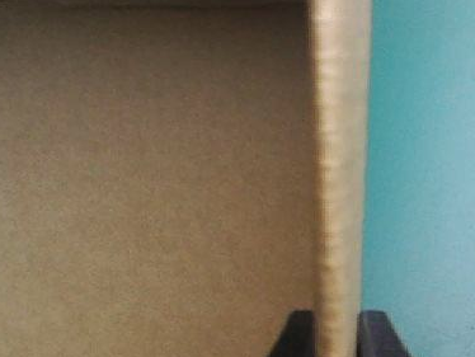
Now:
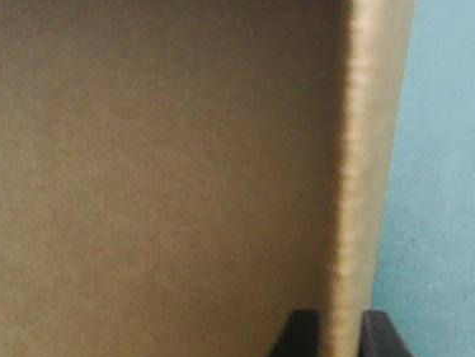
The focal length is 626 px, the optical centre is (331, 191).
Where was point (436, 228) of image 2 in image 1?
out of view
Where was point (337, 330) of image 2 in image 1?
moved
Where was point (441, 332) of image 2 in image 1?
out of view
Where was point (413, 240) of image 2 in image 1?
out of view
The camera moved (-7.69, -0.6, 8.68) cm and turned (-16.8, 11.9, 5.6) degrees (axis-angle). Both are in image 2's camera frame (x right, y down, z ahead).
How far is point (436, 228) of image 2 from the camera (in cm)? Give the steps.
Same point in image 1: out of view, so can't triangulate
Depth ~ 34.4 cm
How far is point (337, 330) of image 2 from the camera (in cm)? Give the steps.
Same point in image 1: it moved, so can't triangulate
Depth ~ 9.6 cm
